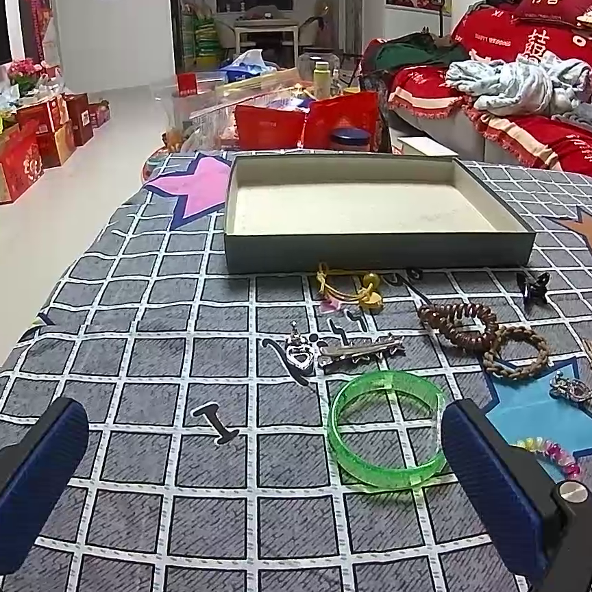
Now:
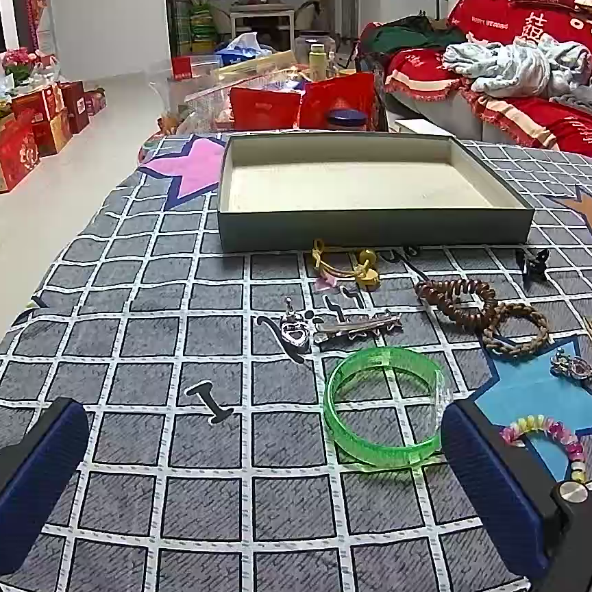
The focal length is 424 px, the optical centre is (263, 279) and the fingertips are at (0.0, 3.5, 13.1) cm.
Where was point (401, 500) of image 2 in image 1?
[402, 520]
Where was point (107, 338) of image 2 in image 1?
[113, 357]
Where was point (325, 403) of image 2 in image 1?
[329, 426]
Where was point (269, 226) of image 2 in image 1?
[274, 248]
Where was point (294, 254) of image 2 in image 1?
[298, 276]
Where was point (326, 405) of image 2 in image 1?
[330, 427]
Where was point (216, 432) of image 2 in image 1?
[221, 452]
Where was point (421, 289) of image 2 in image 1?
[424, 313]
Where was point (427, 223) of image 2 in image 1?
[430, 246]
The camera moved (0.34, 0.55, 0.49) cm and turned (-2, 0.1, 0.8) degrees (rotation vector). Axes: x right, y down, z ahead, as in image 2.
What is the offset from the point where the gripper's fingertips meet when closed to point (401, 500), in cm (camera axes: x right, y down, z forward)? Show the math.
Same point in image 1: (402, 520)
Lens distortion: too large to triangulate
Depth ≈ 17.5 cm
Right of the camera ≈ 6.6 cm
Down from the camera ≈ 10.6 cm
Offset = (right, down, depth) - fingertips = (6.6, 10.6, 17.5) - (0.0, 3.5, 13.1) = (6.6, 7.1, 4.4) cm
If I closed now, would that point be between the fingertips? no
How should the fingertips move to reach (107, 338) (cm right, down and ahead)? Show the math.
Same point in image 1: (113, 357)
Lens distortion: small
Corrected for the turn = (113, 357) rotated by (2, -0.1, -0.8) degrees = (114, 344)
Disparity in x = 114 - 107 = 7 px, too small to triangulate
Depth ≈ 27.2 cm
Right of the camera ≈ -10.6 cm
Down from the camera ≈ 4.0 cm
Offset = (right, down, depth) - fingertips = (-10.6, 4.0, 27.2) - (0.0, 3.5, 13.1) = (-10.6, 0.5, 14.1) cm
If I closed now, would that point be between the fingertips? no
